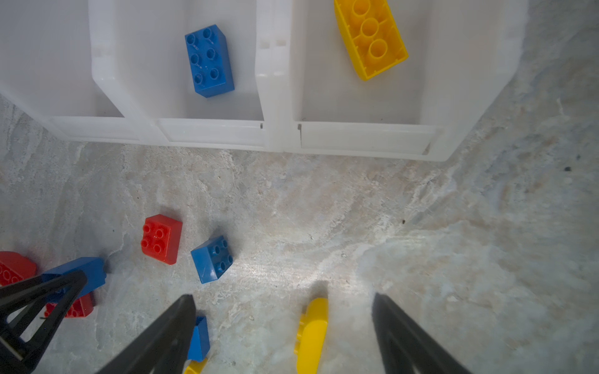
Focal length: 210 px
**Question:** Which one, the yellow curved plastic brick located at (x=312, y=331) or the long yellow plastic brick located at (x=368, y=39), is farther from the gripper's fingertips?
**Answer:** The long yellow plastic brick.

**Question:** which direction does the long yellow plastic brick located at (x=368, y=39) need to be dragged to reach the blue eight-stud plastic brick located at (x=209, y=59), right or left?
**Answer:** Left.

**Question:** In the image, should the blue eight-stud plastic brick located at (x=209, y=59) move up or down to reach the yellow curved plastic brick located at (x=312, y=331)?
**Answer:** Down.

